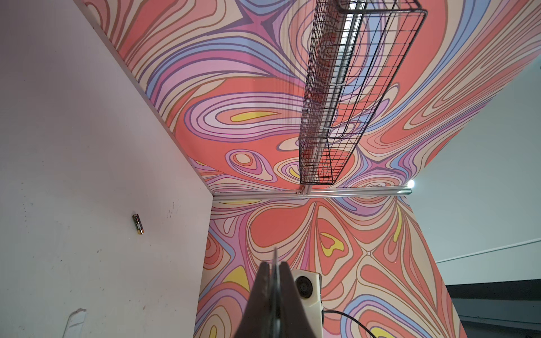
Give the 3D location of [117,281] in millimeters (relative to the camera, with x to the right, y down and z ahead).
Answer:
(-285, 198, 347)

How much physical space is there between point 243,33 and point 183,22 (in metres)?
0.11

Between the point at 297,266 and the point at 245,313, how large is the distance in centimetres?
79.4

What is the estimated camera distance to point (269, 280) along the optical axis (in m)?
0.08

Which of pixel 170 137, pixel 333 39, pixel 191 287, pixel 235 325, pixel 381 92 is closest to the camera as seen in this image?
pixel 333 39

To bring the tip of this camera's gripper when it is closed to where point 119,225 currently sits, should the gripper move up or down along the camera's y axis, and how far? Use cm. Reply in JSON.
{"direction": "down", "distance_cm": 5.3}

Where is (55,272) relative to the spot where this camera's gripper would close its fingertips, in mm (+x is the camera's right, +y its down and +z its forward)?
(-290, 82, 160)

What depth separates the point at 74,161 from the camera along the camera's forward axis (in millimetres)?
282

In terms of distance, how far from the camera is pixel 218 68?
0.43m

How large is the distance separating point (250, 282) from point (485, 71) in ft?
3.10

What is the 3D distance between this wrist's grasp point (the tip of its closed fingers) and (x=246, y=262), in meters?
0.78

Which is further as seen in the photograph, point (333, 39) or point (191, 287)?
point (191, 287)

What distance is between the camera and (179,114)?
1.740 ft

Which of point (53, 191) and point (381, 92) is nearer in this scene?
point (53, 191)

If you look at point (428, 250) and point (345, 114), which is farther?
point (428, 250)

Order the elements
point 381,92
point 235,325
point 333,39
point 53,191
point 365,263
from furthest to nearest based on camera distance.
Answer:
point 365,263 > point 235,325 > point 381,92 > point 333,39 > point 53,191

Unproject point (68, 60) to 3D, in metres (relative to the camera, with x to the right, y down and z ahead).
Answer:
(-0.301, -0.145, 0.280)

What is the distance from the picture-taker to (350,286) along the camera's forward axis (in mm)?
731

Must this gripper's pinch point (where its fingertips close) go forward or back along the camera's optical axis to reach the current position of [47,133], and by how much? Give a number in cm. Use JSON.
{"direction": "forward", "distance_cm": 15.6}

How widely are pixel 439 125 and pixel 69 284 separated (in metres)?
0.95

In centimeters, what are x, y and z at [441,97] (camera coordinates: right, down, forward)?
(47.8, -18.0, 53.4)

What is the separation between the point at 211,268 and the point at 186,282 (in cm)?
19.4

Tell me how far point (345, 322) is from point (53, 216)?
2.739 feet

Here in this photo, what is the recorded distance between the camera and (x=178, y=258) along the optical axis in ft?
1.83

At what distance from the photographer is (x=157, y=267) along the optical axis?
459 mm

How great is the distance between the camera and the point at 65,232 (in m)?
0.27

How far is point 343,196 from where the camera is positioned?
921mm
